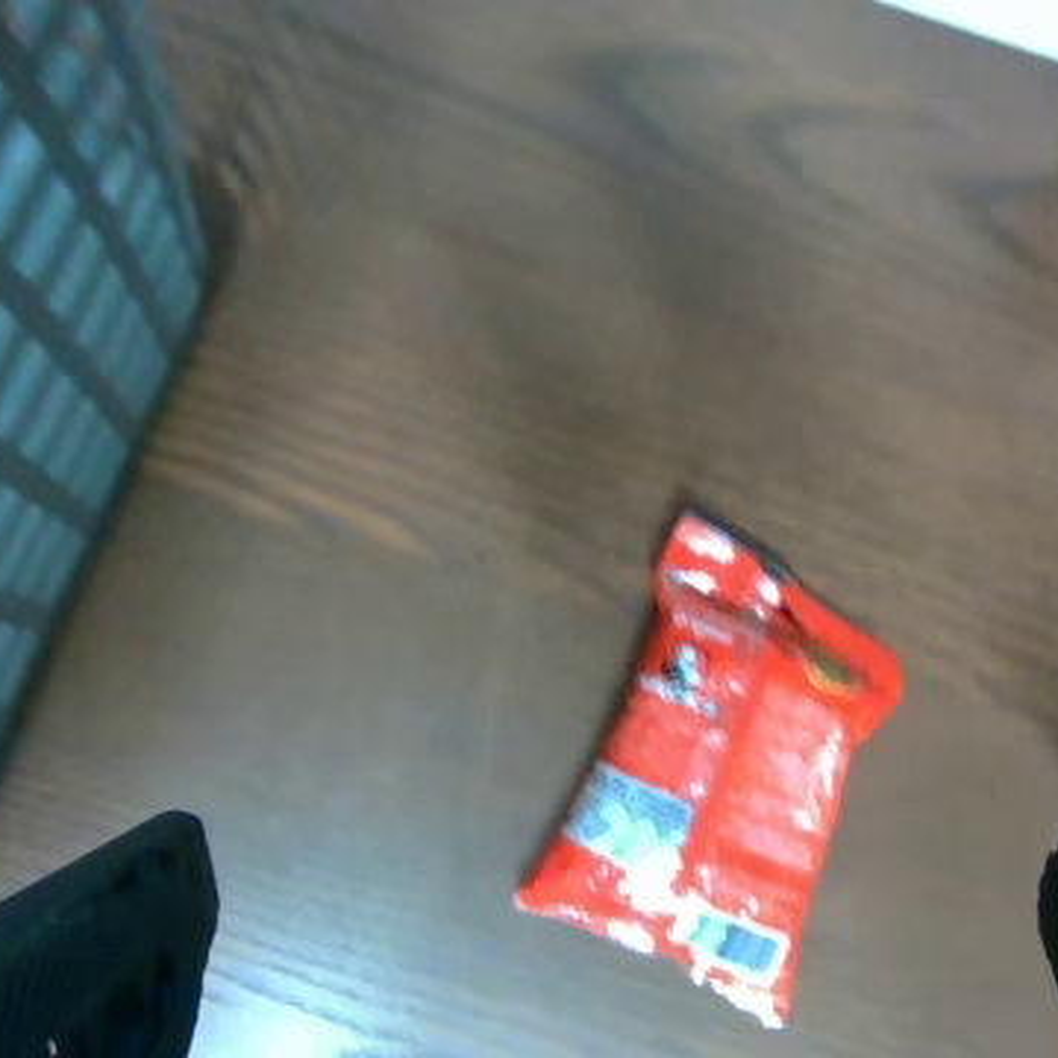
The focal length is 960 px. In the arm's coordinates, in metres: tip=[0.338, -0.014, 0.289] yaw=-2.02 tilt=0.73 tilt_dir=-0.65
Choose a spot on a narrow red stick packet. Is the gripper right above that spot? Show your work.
Narrow red stick packet: at (683, 862)
Where the gripper would land: (487, 799)
Offset right in the image ≈ 0.073 m
Offset up in the image ≈ -0.023 m
Image right, in the arm's axes = (cos(yaw), sin(yaw)) = (cos(-2.02), sin(-2.02)) = (-0.434, -0.901)
Image up, in the arm's axes = (-sin(yaw), cos(yaw)) = (0.901, -0.434)
Move = offset right · image right + offset up · image up = 0.073 · (-0.434, -0.901) + (-0.023) · (0.901, -0.434) = (-0.052, -0.056) m
New position = tip + move = (0.338, -0.014) + (-0.052, -0.056) = (0.286, -0.070) m
Distance to move = √((-0.052)² + (-0.056)²) = 0.076 m
Lined up (within 0.02 m)? 0.076 ≥ 0.02, so no
